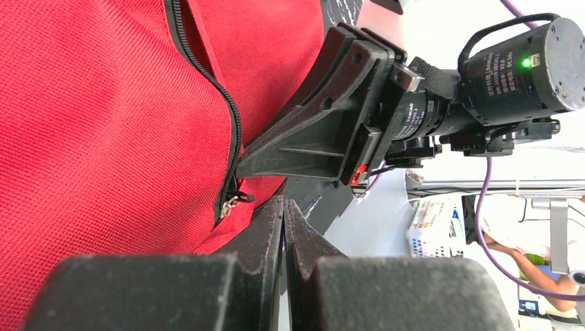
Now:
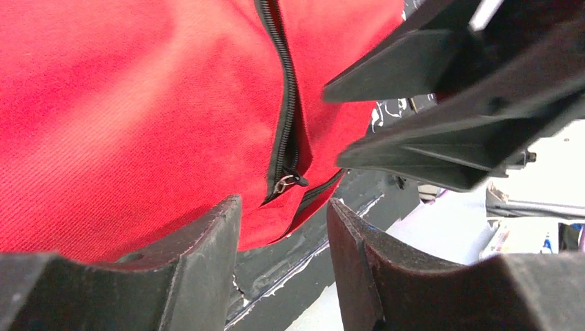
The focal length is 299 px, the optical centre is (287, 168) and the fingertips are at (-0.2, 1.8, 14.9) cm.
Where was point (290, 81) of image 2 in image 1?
[235, 112]
